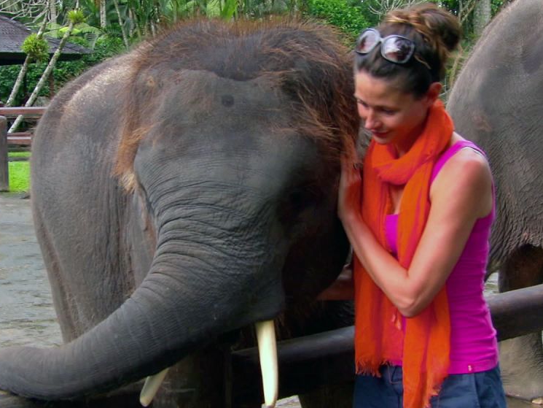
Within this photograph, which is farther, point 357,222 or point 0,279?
point 0,279

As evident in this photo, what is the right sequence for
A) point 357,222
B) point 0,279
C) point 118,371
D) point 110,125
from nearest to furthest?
point 118,371 → point 357,222 → point 110,125 → point 0,279

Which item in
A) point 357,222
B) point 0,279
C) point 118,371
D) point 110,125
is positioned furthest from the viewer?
point 0,279

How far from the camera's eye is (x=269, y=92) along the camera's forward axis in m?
2.30

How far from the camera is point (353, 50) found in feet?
7.59

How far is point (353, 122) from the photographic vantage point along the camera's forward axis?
2509 mm

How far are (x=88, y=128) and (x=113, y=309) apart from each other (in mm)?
626

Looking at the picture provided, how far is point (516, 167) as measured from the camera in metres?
5.09

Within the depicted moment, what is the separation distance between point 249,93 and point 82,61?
81.6ft

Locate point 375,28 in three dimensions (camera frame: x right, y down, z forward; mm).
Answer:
(227, -382, 2122)

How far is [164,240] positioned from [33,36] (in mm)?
19938

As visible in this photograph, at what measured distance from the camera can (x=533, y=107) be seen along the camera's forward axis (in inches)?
197

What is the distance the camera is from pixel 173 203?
83.0 inches

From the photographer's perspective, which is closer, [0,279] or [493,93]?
[493,93]

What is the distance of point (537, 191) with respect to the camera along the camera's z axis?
5.07 metres

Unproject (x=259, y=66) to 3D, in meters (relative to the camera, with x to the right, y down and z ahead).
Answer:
(-0.03, -0.33, 2.35)

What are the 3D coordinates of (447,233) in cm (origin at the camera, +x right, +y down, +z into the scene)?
(37, 6, 203)

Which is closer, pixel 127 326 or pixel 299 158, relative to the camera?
pixel 127 326

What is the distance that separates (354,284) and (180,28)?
84 centimetres

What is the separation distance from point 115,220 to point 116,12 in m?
25.1

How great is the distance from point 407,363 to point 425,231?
0.99 ft

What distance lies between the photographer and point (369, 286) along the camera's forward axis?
7.43 ft

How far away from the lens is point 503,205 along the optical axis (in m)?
5.22
